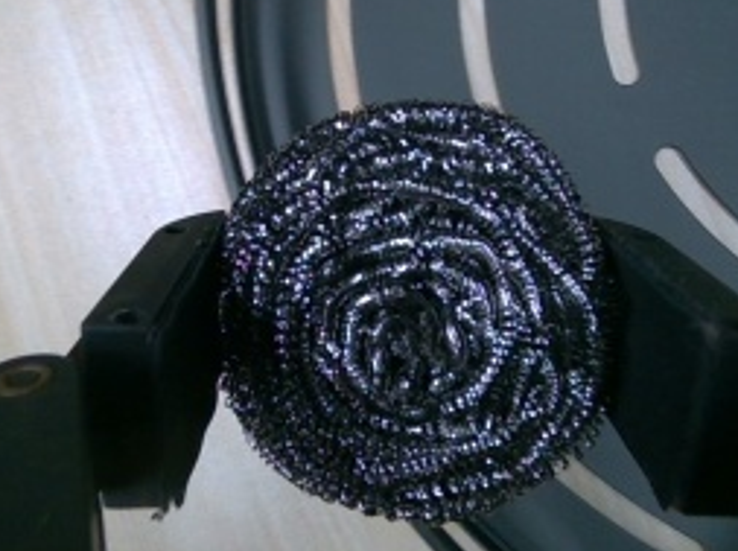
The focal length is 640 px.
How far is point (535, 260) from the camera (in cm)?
6.9
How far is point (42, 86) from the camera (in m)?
0.21
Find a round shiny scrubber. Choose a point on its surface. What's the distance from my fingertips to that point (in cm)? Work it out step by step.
Where the fingertips would meet: pixel (387, 246), depth ≈ 11.2 cm
Round shiny scrubber: pixel (412, 255), depth ≈ 6.9 cm
Forward = object depth − fingertip depth = 6.9 − 11.2 = -4.3 cm
Right of the fingertips ≈ -0.1 cm
Down from the fingertips ≈ -0.2 cm
Total distance = √(forward² + right² + down²) = √((-4.3)² + (-0.1)² + (-0.2)²) = 4.3 cm
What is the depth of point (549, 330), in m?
0.07
